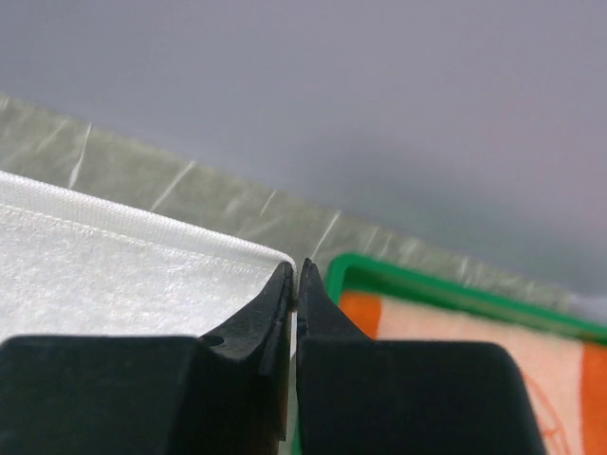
1. What's the z-distance of the surface at (236, 136) from the camera (cm)? Answer in a sentence.
In camera coordinates, the surface at (236, 136) has a depth of 29.2 cm.
2. Camera-to-surface at (404, 74) range (cm)? Answer in a sentence.
In camera coordinates, the surface at (404, 74) has a depth of 19.7 cm.
3. How far is the surface at (377, 36) from me, looking through this camera (cm)? Answer in a sentence.
The distance between the lens and the surface at (377, 36) is 17.9 cm.
4. How far into the scene is the surface at (179, 89), counting from the camera (cm)? Answer in a sentence.
The camera sees the surface at (179, 89) at a depth of 25.0 cm.
5. How far are the surface at (377, 36) and the surface at (404, 74) from each other (cm)? Answer in a sentence.
The distance of the surface at (377, 36) from the surface at (404, 74) is about 2.8 cm.
6. Quick check: how far is the surface at (236, 136) from the surface at (179, 89) (cm)? Answer in a sentence.
The surface at (179, 89) lies at a distance from the surface at (236, 136) of about 5.6 cm.
7. Distance of the surface at (226, 159) from the lens (cm)? Answer in a sentence.
From where the picture was taken, the surface at (226, 159) is about 33.3 cm away.
8. How far does the surface at (137, 206) sit from the surface at (133, 278) (cm)? Answer in a sentence.
The direct distance between the surface at (133, 278) and the surface at (137, 206) works out to 6.3 cm.
